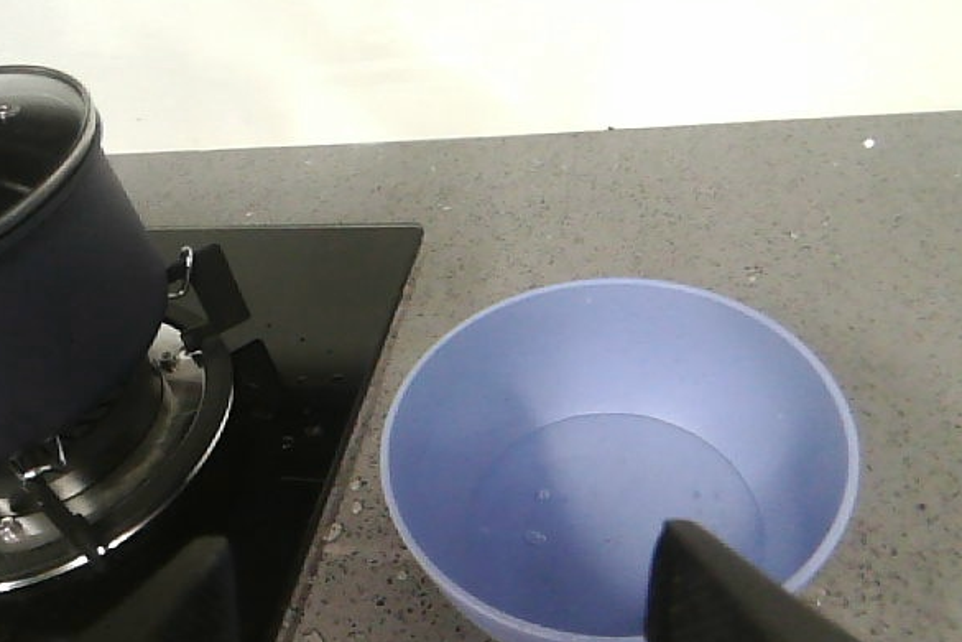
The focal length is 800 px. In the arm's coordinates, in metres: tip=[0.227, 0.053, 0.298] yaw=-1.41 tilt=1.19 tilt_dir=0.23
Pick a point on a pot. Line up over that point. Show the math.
Pot: pixel (12, 305)
Spot straight below the gripper: below the image
Offset right in the image ≈ -0.153 m
Offset up in the image ≈ 0.154 m
Image right, in the arm's axes = (cos(yaw), sin(yaw)) = (cos(-1.41), sin(-1.41)) = (0.160, -0.987)
Image up, in the arm's axes = (-sin(yaw), cos(yaw)) = (0.987, 0.160)
Move = offset right × image right + offset up × image up = -0.153 × (0.160, -0.987) + 0.154 × (0.987, 0.160) = (0.128, 0.176) m
New position = tip + move = (0.227, 0.053) + (0.128, 0.176) = (0.355, 0.229) m
Distance to move = √(0.128² + 0.176²) = 0.218 m
Lined up before moving (within 0.02 m)? 0.218 ≥ 0.02, so no
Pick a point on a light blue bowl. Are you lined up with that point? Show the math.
Light blue bowl: pixel (620, 468)
Spot straight below the gripper: below the image
Offset right in the image ≈ 0.042 m
Offset up in the image ≈ 0.143 m
Image right, in the arm's axes = (cos(yaw), sin(yaw)) = (cos(-1.41), sin(-1.41)) = (0.160, -0.987)
Image up, in the arm's axes = (-sin(yaw), cos(yaw)) = (0.987, 0.160)
Move = offset right × image right + offset up × image up = 0.042 × (0.160, -0.987) + 0.143 × (0.987, 0.160) = (0.148, -0.019) m
New position = tip + move = (0.227, 0.053) + (0.148, -0.019) = (0.375, 0.034) m
Distance to move = √(0.148² + (-0.019)²) = 0.149 m
Lined up (within 0.02 m)? 0.149 ≥ 0.02, so no
